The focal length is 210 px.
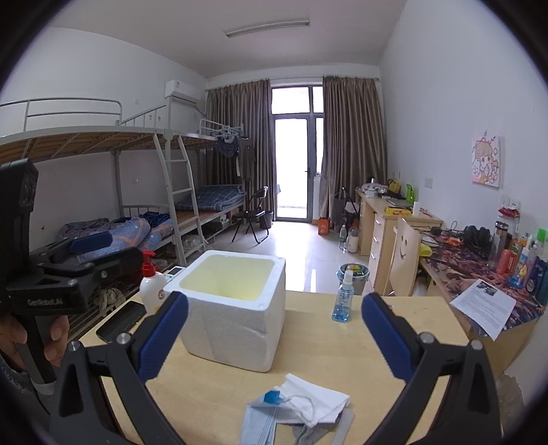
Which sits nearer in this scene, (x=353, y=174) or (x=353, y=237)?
(x=353, y=237)

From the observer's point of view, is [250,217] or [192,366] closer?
[192,366]

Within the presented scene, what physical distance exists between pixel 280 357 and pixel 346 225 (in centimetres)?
270.8

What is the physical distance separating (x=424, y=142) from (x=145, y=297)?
94.62 inches

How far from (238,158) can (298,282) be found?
226.6cm

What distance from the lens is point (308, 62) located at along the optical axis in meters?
2.823

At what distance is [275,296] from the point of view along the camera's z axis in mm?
317

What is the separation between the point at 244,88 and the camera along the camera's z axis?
3.245m

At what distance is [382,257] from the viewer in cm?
155.9

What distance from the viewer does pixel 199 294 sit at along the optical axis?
29.3 centimetres

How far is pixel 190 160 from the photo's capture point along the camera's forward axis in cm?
349.6

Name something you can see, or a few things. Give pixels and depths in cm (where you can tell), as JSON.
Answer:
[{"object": "small blue spray bottle", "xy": [343, 301], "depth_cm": 43.4}, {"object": "folded white tissue", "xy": [317, 400], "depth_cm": 22.6}, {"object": "white pump bottle", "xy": [152, 285], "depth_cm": 35.8}, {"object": "dark phone", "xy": [122, 319], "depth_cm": 39.6}, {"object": "metal bunk bed", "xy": [118, 183], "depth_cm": 203.4}, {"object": "blue face mask", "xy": [261, 423]}]

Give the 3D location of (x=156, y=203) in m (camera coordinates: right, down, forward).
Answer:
(-1.772, -0.448, 2.773)

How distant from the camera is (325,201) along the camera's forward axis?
352.7 cm

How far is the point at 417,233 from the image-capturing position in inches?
28.78

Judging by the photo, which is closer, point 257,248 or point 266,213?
point 257,248

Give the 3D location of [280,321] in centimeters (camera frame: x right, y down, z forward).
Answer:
(1.2, 17.6, 39.3)

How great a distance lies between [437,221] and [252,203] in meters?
2.892
